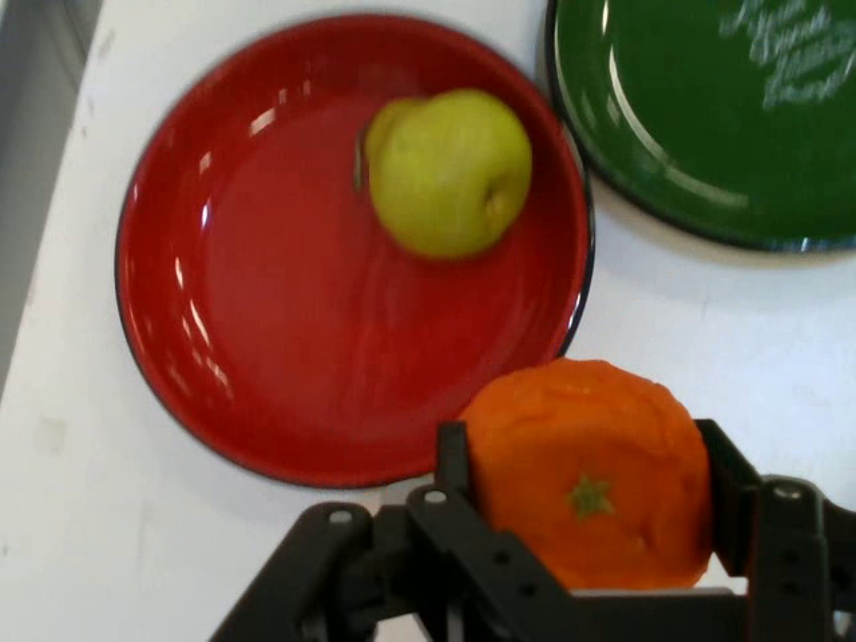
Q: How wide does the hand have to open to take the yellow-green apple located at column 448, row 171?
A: 7.8 cm
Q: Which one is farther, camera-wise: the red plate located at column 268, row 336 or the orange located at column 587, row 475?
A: the red plate
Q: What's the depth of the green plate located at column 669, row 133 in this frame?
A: 40.7 cm
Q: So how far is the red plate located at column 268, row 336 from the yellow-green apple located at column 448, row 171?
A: 14.3 cm
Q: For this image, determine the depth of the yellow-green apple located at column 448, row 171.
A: 36.1 cm
